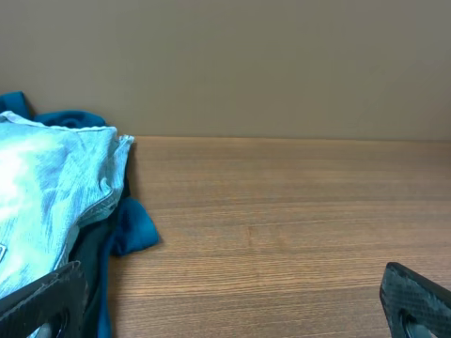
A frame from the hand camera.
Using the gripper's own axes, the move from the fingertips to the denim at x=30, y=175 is 22.3 cm left, 7.7 cm down and 22.0 cm forward.
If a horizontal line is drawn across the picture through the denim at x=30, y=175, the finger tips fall below it.
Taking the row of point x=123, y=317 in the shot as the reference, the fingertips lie above it.
